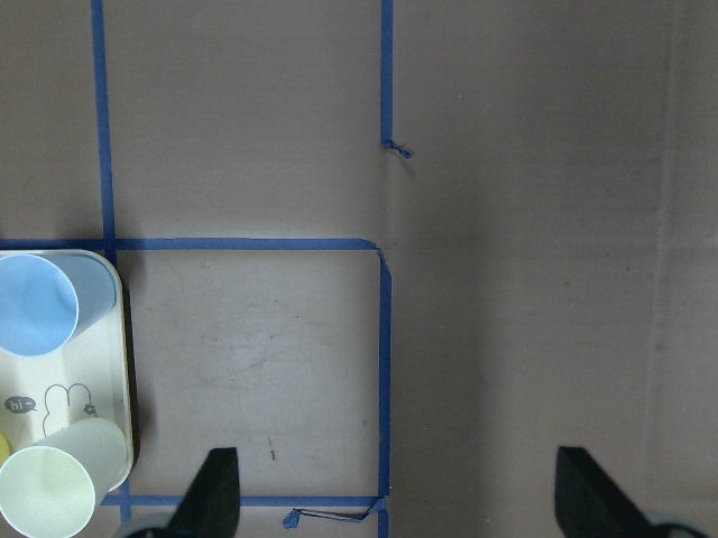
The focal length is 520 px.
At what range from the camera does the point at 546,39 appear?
434 mm

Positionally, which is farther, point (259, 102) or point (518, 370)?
point (518, 370)

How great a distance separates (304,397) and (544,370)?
218 millimetres

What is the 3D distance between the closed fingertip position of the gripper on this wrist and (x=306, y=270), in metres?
0.31

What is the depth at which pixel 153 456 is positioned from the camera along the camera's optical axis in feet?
1.58

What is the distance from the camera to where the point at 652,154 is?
0.45 m

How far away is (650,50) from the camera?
435 millimetres

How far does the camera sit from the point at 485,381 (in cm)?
47.0

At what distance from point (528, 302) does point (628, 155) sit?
151mm

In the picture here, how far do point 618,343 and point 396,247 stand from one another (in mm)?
218

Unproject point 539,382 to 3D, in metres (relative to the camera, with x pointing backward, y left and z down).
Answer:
(-0.470, -0.160, 0.101)

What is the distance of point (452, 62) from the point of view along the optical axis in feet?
1.43

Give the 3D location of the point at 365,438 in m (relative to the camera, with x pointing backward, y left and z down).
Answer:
(-0.477, -0.003, 0.154)

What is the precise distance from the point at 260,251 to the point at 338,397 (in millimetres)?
149

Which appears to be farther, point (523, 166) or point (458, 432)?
point (458, 432)

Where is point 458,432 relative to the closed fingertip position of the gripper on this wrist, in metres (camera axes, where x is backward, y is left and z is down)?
(-0.316, -0.076, 0.090)

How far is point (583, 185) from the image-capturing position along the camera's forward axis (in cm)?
44.8

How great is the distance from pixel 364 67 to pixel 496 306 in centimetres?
23.5

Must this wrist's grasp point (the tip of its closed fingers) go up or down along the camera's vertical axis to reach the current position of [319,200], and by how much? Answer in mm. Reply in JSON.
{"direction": "up", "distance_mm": 119}

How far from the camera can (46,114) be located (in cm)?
44.0

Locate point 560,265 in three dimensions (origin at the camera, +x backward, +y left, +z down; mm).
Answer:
(-457, -174, -5)

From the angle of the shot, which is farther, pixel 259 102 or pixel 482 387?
pixel 482 387

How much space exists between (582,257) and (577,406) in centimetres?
13.6

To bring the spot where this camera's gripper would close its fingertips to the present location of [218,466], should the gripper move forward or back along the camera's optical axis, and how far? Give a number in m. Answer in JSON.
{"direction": "back", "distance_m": 0.029}

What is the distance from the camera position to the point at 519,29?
43.3 centimetres
